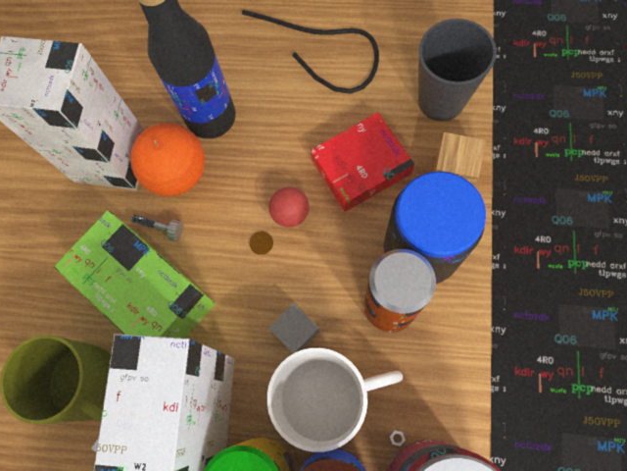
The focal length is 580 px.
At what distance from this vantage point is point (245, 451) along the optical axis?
0.45 metres

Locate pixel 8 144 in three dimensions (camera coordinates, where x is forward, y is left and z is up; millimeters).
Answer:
(675, 364, 108)

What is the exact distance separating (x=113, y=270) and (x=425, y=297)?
0.29 meters

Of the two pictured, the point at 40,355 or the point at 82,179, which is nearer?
the point at 40,355

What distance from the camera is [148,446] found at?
1.290ft

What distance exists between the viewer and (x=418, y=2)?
0.70m

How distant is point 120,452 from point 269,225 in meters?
0.30

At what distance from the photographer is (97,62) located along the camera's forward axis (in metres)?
0.70

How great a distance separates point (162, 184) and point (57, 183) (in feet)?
0.51

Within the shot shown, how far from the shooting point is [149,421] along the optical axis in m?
0.40

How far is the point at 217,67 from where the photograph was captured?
1.879ft

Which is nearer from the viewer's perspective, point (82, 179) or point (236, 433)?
point (236, 433)

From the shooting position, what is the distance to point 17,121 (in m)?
0.51

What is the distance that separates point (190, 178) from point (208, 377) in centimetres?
22.0

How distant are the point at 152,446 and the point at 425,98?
0.43 m

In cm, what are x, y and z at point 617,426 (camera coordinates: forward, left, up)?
(144.5, -73.2, -45.9)

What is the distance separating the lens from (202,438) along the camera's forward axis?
1.533ft

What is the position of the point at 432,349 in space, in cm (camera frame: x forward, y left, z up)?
(58.6, -11.8, -11.3)

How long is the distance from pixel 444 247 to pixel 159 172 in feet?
0.96

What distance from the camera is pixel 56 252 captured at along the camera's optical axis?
63.4 cm
